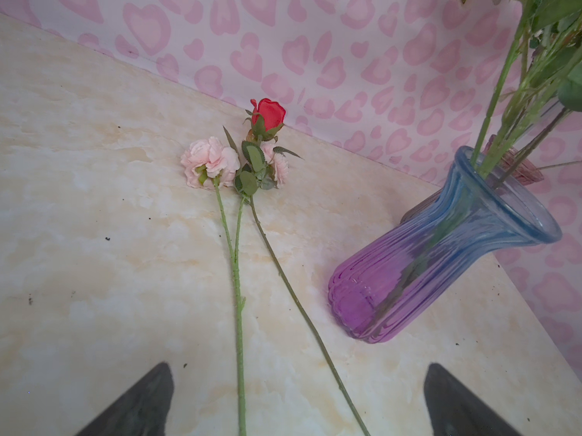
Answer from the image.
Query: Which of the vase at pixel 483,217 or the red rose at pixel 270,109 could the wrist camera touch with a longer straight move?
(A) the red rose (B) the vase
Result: A
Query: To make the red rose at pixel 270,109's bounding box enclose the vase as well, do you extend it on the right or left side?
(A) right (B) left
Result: A
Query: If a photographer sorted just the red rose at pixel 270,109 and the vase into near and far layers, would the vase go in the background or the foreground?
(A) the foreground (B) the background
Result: A
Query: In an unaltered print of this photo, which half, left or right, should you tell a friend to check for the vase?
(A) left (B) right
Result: B
